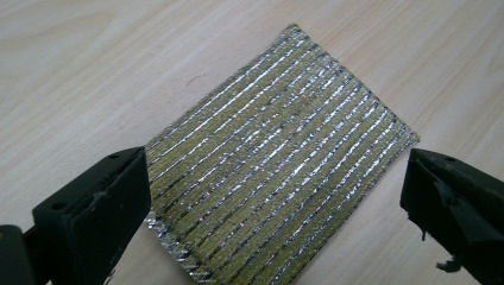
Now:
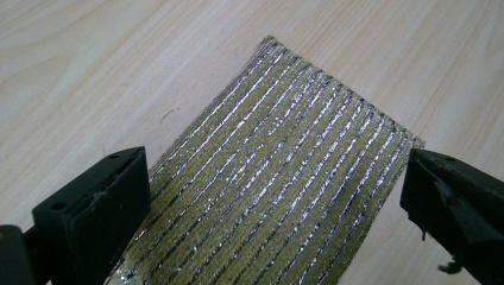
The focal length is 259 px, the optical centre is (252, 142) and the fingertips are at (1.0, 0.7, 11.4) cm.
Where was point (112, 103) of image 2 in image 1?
[145, 62]
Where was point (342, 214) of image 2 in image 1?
[340, 184]
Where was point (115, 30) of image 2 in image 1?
out of view
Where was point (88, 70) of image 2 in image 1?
[128, 29]
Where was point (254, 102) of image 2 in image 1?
[274, 77]
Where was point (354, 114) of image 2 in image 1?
[361, 101]
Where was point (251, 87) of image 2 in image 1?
[273, 64]
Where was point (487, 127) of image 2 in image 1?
[479, 135]
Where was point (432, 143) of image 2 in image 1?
[427, 141]
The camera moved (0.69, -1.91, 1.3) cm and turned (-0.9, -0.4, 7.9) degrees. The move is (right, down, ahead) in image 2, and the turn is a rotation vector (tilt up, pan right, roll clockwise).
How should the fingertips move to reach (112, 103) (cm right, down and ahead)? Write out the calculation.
In image 1: (145, 62)
Lens distortion: small
Corrected for the turn = (145, 62) rotated by (0.9, 0.4, -7.9) degrees = (136, 73)
Shift in y = 73 − 103 = -30 px
Pixels from centre = 73 − 142 = -69 px
Depth = (focal length × move down − pixels from centre × move ahead) / shift = (259 × (-1.91) − (-69) × 1.3) / (-30) = (-494.69 − (-89.7)) / (-30) = -404.99 / (-30) = 13.5 cm
Right of the camera = (x − centre x) × depth / focal length = (112 − 252) × 13.5 / 259 = -7.3 cm
Down from the camera = (y − centre y) × depth / focal length = (103 − 142) × 13.5 / 259 = -2.0 cm
From the fingertips = (right, down, depth) − fingertips = (-7.3, -2.0, 13.5) − (1.0, 0.7, 11.4) = (-8.3, -2.7, 2.1) cm
Would the fingertips close on that exact spot? no
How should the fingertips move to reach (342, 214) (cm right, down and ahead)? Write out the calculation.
In image 1: (340, 184)
Lens distortion: small
Corrected for the turn = (340, 184) rotated by (0.9, 0.4, -7.9) degrees = (346, 167)
Shift in y = 167 − 214 = -47 px
Pixels from centre = 167 − 142 = 25 px
Depth = (focal length × move down − pixels from centre × move ahead) / shift = (259 × (-1.91) − 25 × 1.3) / (-47) = (-494.69 − 32.5) / (-47) = -527.19 / (-47) = 11.2 cm
Right of the camera = (x − centre x) × depth / focal length = (342 − 252) × 11.2 / 259 = 3.9 cm
Down from the camera = (y − centre y) × depth / focal length = (214 − 142) × 11.2 / 259 = 3.1 cm
From the fingertips = (right, down, depth) − fingertips = (3.9, 3.1, 11.2) − (1.0, 0.7, 11.4) = (2.9, 2.4, -0.2) cm
Would the fingertips close on that exact spot? no
